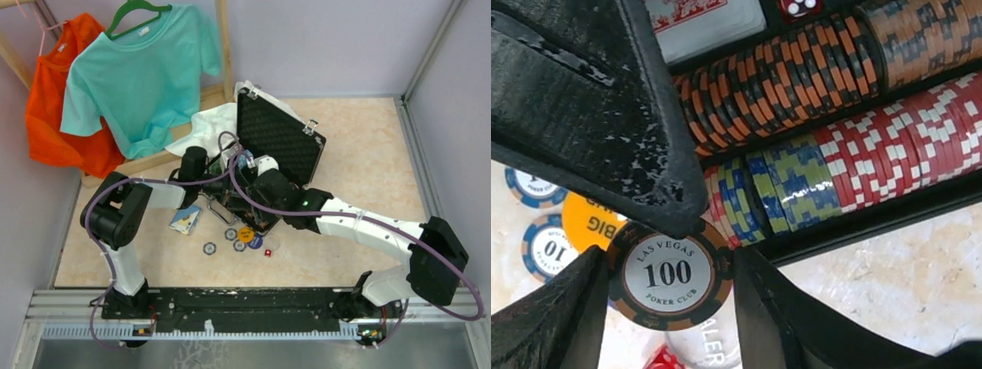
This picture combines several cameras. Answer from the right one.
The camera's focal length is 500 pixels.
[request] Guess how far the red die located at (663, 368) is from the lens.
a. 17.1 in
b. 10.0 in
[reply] b.
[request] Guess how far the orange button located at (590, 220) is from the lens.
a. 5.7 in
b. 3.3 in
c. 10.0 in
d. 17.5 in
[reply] c.
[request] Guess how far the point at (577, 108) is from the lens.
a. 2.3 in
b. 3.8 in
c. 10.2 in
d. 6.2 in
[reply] b.
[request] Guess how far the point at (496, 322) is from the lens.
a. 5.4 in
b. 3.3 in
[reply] b.
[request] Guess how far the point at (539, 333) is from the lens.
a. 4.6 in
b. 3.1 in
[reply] b.
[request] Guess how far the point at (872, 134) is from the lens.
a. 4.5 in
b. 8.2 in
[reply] b.
